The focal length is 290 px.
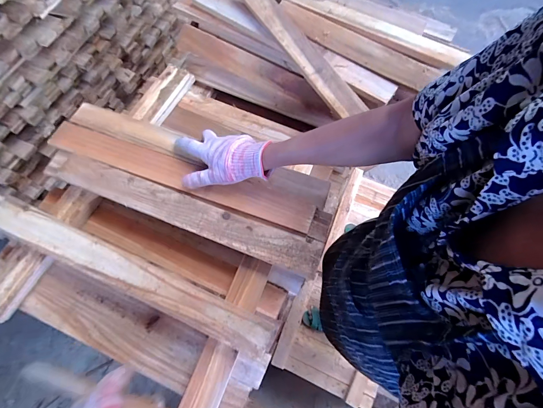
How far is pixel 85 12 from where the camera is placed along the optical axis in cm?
77.0

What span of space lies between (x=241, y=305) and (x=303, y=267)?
11.9 centimetres

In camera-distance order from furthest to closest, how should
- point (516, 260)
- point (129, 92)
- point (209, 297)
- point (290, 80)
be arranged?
point (129, 92), point (290, 80), point (209, 297), point (516, 260)

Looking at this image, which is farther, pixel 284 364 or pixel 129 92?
pixel 284 364

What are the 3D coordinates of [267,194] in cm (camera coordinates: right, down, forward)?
(-0.7, -1.6, 50.8)

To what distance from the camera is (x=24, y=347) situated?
1516mm

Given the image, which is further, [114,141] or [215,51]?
[215,51]

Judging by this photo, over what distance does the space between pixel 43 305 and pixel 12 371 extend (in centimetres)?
135.1

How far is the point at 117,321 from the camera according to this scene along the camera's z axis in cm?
48.0

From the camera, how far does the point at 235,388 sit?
1.462 ft

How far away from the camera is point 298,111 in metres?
0.65

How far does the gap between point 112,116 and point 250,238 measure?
0.36m

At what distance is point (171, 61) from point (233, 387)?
1.12 metres

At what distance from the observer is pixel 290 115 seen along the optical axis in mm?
660

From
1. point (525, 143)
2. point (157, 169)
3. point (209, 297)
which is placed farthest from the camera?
point (157, 169)

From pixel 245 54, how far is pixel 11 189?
742mm

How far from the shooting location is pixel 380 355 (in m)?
0.46

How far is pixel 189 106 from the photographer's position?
0.64 metres

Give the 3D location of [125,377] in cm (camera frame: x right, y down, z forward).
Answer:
(-17.7, 21.1, 35.3)

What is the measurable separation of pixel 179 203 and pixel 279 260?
195 mm

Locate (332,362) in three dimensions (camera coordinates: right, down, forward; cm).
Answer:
(24.9, 65.0, 119.5)

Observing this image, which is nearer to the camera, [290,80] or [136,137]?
[136,137]

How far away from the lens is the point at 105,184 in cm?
50.4
